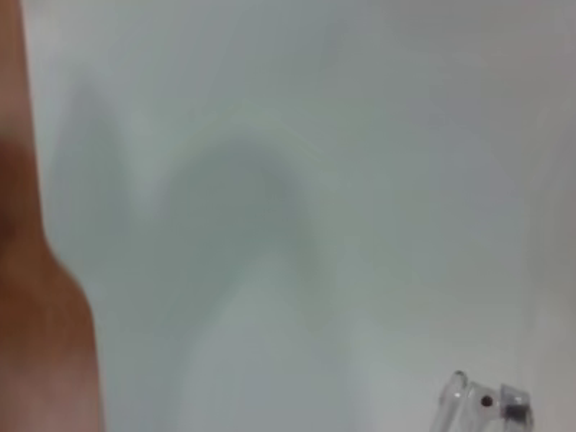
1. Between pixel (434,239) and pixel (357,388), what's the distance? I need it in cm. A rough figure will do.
7 centimetres
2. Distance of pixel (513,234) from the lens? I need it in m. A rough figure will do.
0.35 metres
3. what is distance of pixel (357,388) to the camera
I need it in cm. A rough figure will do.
35 centimetres
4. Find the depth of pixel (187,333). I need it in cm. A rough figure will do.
39 centimetres
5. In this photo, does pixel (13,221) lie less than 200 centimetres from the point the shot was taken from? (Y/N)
Y
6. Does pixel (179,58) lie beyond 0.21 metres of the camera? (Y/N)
Y
